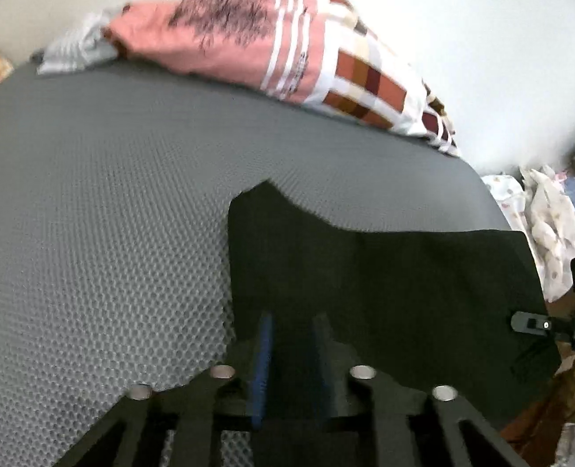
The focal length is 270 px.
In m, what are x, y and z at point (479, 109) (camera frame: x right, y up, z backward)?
(0.586, 0.392, -0.618)

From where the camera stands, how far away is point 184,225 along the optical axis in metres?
0.20

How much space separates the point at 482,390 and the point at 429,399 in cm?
16.9

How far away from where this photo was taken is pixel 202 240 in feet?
0.66

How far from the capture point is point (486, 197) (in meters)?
0.57

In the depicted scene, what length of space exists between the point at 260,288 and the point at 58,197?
18.8 cm

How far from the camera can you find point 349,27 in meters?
0.38

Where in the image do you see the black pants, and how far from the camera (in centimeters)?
[386, 285], 22.3 centimeters

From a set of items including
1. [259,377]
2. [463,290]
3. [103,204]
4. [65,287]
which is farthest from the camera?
[463,290]

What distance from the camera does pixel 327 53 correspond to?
0.34m

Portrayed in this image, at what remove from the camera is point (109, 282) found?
0.502ft

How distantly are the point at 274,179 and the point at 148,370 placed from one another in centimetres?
20.8

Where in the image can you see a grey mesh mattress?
[81, 223]

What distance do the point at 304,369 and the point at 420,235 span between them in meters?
0.17

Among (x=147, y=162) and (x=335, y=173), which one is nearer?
(x=147, y=162)

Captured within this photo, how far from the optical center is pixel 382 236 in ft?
0.83

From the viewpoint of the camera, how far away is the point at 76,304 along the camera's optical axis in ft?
0.44

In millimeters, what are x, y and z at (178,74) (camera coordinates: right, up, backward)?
(-165, 245, -342)

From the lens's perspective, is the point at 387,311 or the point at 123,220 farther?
the point at 387,311
